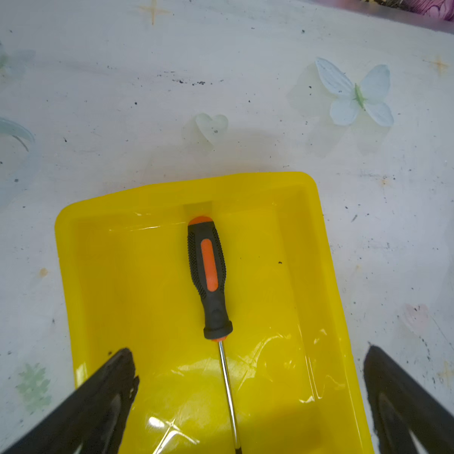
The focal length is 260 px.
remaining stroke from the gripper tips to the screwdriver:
0.11 m
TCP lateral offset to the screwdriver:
0.03 m left
